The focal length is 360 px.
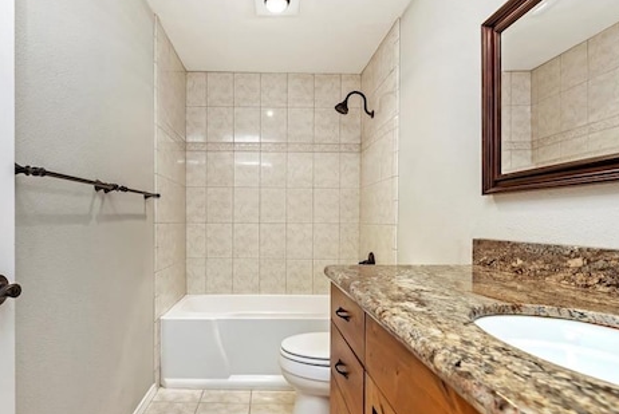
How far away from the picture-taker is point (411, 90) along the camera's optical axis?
2049 millimetres

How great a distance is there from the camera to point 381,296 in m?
0.77

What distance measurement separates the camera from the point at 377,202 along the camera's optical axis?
8.65 feet

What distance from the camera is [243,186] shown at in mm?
3010

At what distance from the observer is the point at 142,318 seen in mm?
1843

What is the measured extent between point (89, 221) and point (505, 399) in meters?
1.37

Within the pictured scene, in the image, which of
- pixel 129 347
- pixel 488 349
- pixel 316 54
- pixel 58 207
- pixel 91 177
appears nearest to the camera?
pixel 488 349

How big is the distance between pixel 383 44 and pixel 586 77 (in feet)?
5.61

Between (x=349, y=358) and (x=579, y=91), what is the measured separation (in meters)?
0.95

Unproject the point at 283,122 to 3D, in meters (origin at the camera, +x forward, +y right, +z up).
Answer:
(3.06, -0.24, 0.70)

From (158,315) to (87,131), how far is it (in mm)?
1271

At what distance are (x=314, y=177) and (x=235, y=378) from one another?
168cm

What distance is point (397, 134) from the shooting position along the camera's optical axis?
226 centimetres

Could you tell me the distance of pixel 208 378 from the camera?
7.17ft

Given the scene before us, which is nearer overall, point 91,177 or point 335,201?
point 91,177

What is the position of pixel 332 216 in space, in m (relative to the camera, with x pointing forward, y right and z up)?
(3.11, 0.18, -0.09)

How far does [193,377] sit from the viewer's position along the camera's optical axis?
217cm

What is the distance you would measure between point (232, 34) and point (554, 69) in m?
1.88

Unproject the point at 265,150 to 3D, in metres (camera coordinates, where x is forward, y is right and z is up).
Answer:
(3.04, -0.38, 0.47)

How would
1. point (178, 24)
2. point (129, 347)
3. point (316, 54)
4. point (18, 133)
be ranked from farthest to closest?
point (316, 54) > point (178, 24) > point (129, 347) > point (18, 133)

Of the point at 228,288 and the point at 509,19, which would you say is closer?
the point at 509,19

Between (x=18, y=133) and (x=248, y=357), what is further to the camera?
(x=248, y=357)

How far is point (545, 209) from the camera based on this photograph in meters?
1.13
